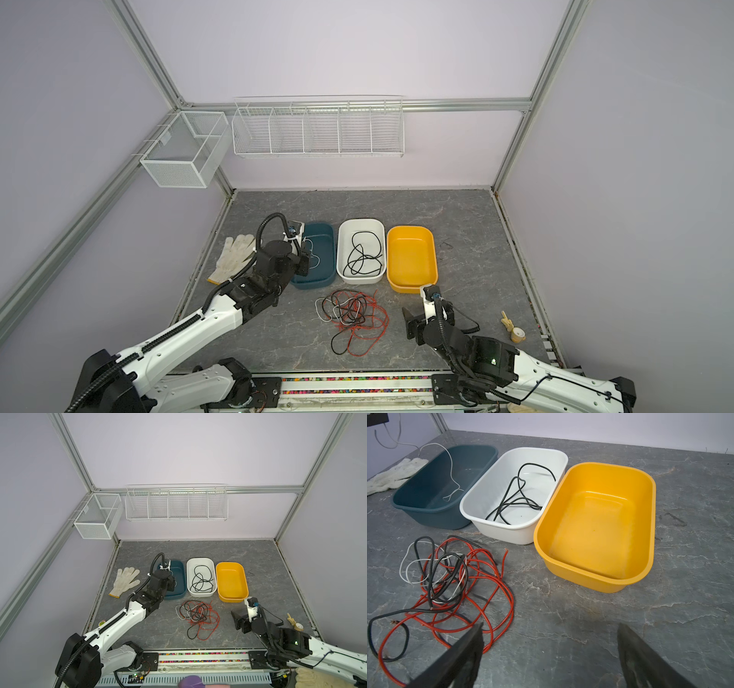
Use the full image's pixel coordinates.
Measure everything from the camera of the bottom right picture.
Q: the depth at the teal bin near 434,518? A rough figure will do.
A: 295 mm.
Q: the depth at point 647,676? A rough figure will do.
A: The depth is 68 mm.
Q: From where this photo was taken, how far away is the white bin near 508,535? A rough figure will do.
A: 267 mm.
Q: Between point 504,514 and point 686,573, which is further from where the shot was taken?
A: Point 504,514 is the farther one.
Q: How far away does point 563,497 sit from the point where this was shot? A rough figure will do.
A: The camera is 308 mm from point 563,497.
Q: I want the one farther from the camera, point 370,512 or point 493,531.
A: Probably point 370,512.
Q: I want to know how far point 700,668 is from the camera. A rough figure will do.
A: Around 189 mm.
Q: Based on this photo, what's the distance between the teal bin near 434,518 and the white bin near 508,535? A rough figure will do.
A: roughly 158 mm
